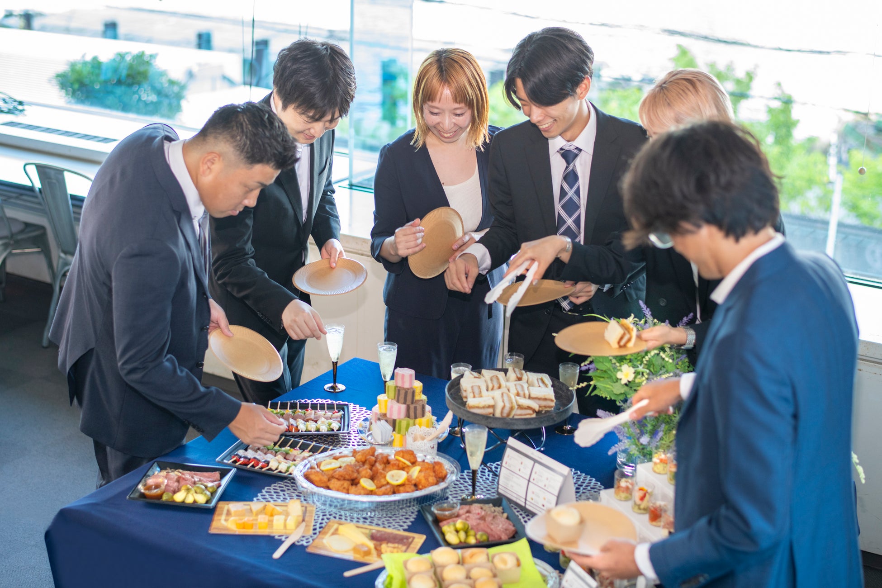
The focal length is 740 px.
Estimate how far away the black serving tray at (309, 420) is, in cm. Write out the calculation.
Edges: (269, 410), (350, 410)
Physical span ≈ 23.2 cm
Span in the image = 350 - 269 = 81 px
Depth = focal length · physical span / span in the image = 740 · 23.2 / 81 = 212.0 cm
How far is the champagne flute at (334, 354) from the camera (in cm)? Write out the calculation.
Edges: (334, 323), (334, 392)
Physical span ≈ 21.6 cm
Span in the image = 392 - 323 = 69 px
Depth = focal length · physical span / span in the image = 740 · 21.6 / 69 = 231.7 cm
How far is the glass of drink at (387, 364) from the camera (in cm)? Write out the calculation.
Edges: (384, 341), (384, 391)
Physical span ≈ 15.0 cm
Span in the image = 391 - 341 = 50 px
Depth = focal length · physical span / span in the image = 740 · 15.0 / 50 = 222.0 cm
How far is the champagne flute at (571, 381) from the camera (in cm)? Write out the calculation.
Edges: (569, 362), (565, 435)
Physical span ≈ 20.4 cm
Span in the image = √((569 - 565)² + (435 - 362)²) = 73 px
Depth = focal length · physical span / span in the image = 740 · 20.4 / 73 = 206.8 cm
